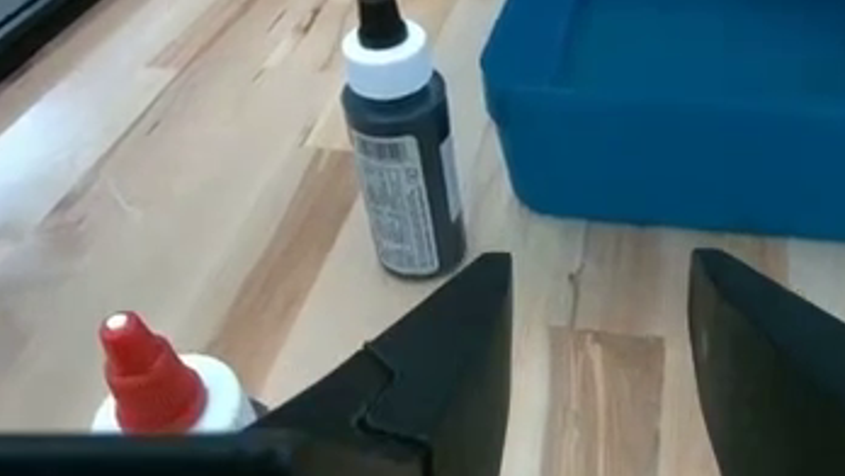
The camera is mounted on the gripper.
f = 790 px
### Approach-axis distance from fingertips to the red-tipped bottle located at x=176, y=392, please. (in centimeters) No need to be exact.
Around 2 cm.

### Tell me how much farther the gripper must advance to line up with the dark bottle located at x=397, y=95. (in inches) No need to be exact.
Around 6 in.

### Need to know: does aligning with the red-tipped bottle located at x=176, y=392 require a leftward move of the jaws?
Yes.

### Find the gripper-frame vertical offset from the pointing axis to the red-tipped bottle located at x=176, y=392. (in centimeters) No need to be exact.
Down: 3 cm.

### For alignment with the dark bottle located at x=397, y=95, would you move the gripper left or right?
Left.

